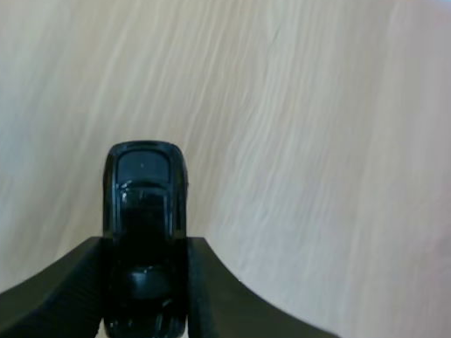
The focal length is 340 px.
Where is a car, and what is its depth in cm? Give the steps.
Position in the image: (144, 176)
Opposite edges: (104, 242), (185, 243)
Size in the image = √((185 - 104)² + (243 - 242)²) = 81 px
Real size ≈ 2.7 cm
Distance = focal length × real size / size in the image = 340 × 2.7 / 81 = 11.3 cm
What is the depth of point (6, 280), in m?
0.164
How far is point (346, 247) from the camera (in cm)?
18.9
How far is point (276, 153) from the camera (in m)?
0.194
